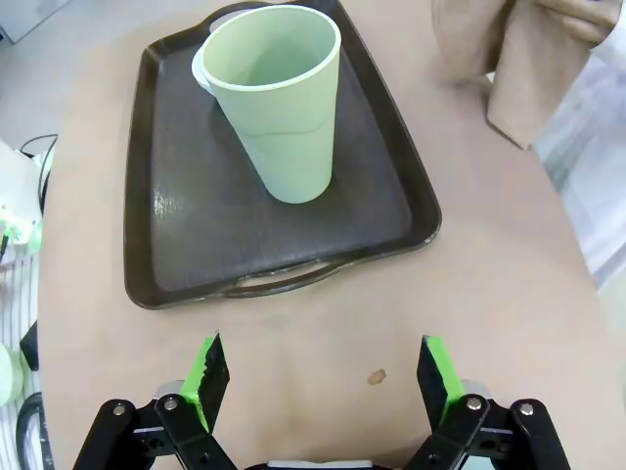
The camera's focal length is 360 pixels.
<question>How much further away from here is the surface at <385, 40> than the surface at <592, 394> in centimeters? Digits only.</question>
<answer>16.7</answer>
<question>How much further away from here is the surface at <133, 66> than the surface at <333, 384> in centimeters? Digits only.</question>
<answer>16.9</answer>
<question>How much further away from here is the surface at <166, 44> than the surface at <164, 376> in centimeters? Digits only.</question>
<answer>13.4</answer>
